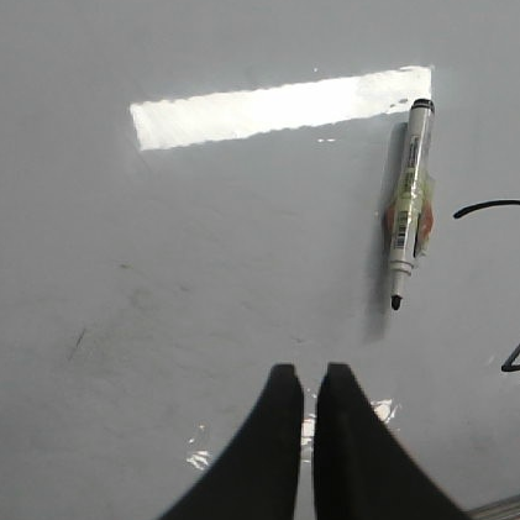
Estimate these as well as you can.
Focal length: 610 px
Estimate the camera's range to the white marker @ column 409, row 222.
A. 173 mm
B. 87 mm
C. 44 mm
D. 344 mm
D

